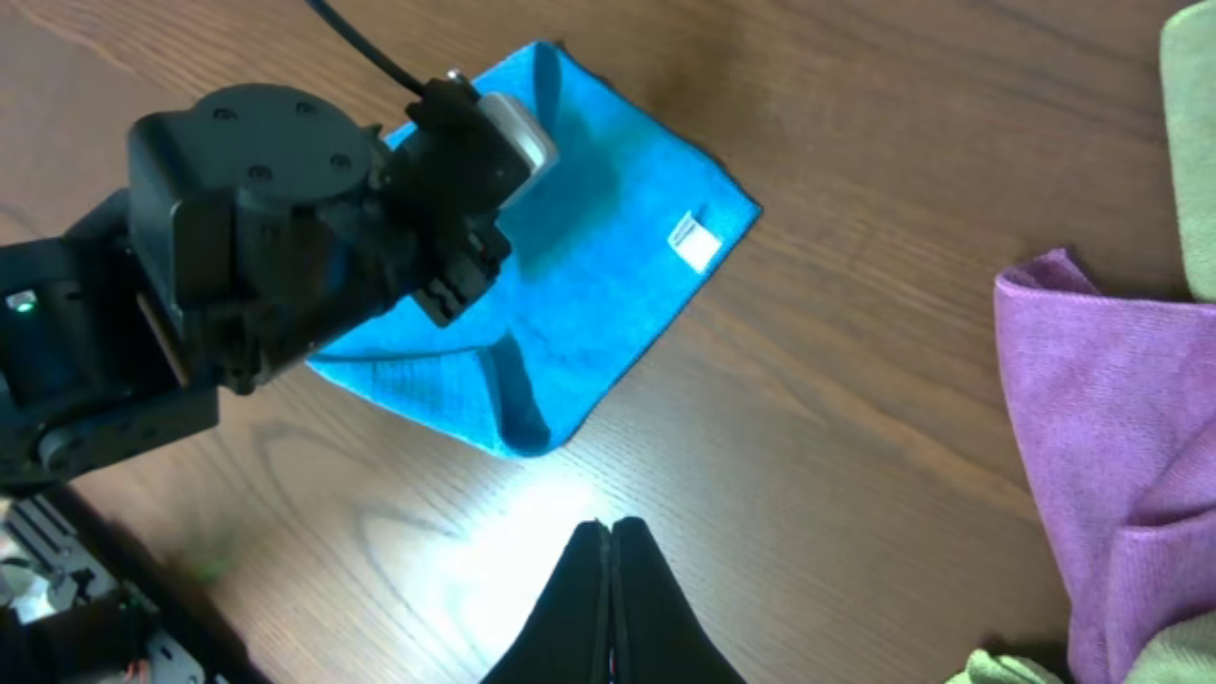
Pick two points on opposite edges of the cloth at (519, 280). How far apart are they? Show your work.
Real size ≈ 24.7 cm
Opposite edges: (417, 421), (642, 113)
Apparent size = √((642 - 417)² + (421 - 113)²) = 381 px
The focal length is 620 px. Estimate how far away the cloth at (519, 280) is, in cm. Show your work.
Depth = focal length · real size / apparent size = 620 · 24.7 / 381 = 40.2 cm
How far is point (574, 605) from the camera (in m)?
0.066
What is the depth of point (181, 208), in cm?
18.2
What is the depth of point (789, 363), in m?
0.348
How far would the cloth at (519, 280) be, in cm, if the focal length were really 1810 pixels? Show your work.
Depth = focal length · real size / apparent size = 1810 · 24.7 / 381 = 117.3 cm
